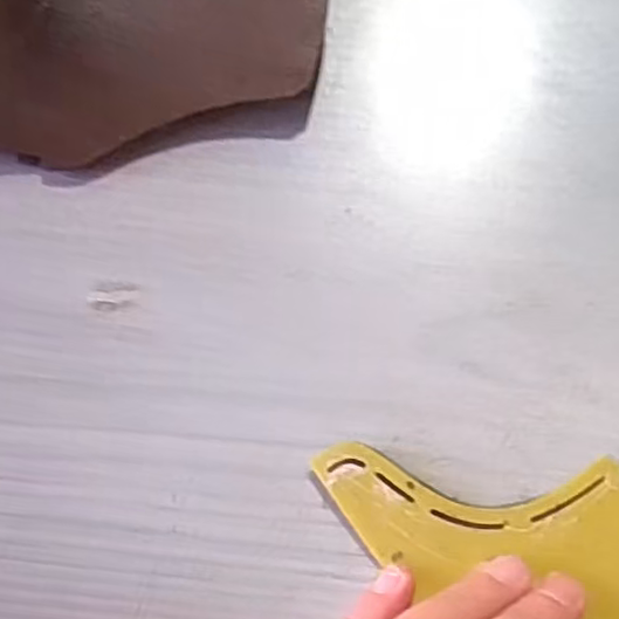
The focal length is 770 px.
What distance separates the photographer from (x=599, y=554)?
21.7 centimetres

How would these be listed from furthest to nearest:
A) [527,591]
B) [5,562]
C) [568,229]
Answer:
1. [568,229]
2. [5,562]
3. [527,591]

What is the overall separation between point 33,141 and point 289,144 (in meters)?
0.084

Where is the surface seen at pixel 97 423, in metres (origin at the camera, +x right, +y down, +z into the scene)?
(-0.067, 0.037, 0.244)

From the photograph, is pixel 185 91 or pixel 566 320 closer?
pixel 566 320

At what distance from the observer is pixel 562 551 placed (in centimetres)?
21.8

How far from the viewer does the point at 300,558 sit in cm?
22.6

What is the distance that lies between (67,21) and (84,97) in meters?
0.025

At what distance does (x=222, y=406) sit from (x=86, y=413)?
0.044 meters

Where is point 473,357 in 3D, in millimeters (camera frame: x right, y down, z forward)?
(52, 16, 245)

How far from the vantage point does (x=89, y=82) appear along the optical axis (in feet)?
0.897

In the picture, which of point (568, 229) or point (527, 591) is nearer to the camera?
point (527, 591)

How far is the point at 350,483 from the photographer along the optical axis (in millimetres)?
228

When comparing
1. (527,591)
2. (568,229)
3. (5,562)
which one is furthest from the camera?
(568,229)

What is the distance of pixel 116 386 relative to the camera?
9.73 inches

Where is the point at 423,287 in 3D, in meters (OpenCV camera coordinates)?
(0.037, -0.006, 0.253)

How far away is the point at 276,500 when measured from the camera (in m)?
0.233

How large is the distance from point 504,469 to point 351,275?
7.9cm

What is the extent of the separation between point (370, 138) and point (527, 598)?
15.8 cm

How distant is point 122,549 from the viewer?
23.0 cm

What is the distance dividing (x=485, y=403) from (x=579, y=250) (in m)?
0.059

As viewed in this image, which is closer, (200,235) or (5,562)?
(5,562)

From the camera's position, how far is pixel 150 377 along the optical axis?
0.811 ft
